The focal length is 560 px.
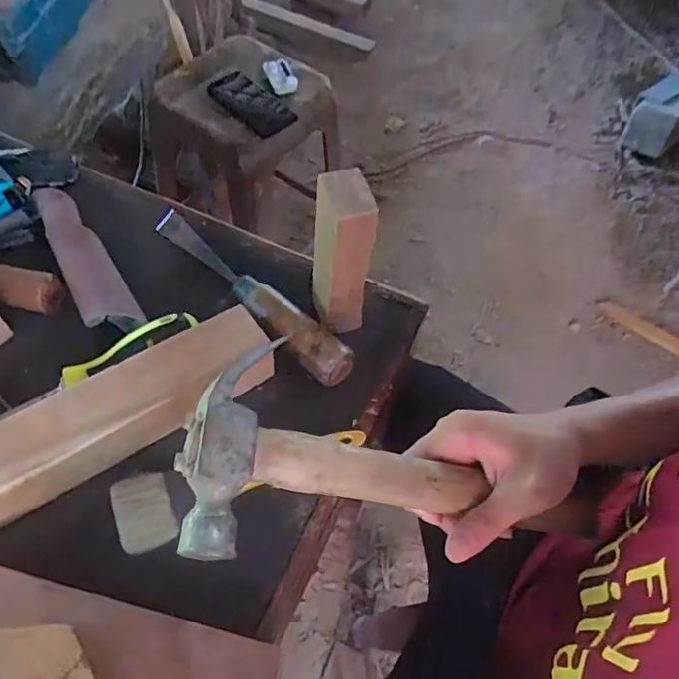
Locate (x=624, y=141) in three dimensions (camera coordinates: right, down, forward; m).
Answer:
(0.851, -0.584, 1.766)

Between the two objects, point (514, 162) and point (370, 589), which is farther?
point (514, 162)

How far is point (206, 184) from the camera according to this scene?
129.5cm

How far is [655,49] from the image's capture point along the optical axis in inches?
76.03

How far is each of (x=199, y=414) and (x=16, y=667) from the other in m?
0.15

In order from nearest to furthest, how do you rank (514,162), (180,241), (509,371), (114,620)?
(114,620) < (180,241) < (509,371) < (514,162)

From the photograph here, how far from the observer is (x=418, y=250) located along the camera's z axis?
1432mm

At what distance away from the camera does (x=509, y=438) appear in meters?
0.34

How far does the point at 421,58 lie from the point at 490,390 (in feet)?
3.79

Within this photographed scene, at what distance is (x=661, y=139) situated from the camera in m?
1.76

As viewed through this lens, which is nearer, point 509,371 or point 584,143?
point 509,371

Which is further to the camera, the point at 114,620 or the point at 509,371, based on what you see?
the point at 509,371

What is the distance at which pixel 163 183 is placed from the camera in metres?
1.28

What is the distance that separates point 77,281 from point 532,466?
364 millimetres

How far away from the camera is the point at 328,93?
3.407 ft

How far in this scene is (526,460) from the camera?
1.110ft

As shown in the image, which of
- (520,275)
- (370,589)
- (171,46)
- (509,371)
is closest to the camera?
(370,589)

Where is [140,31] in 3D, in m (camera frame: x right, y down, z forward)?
(-0.371, -0.565, 1.072)

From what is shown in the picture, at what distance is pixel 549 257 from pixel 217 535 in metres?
1.42

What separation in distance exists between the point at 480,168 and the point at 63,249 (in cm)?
138.8

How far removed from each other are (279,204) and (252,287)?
1.02m

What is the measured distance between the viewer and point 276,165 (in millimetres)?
1340

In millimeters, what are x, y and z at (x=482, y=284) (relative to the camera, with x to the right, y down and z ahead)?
(351, -129, 1416)
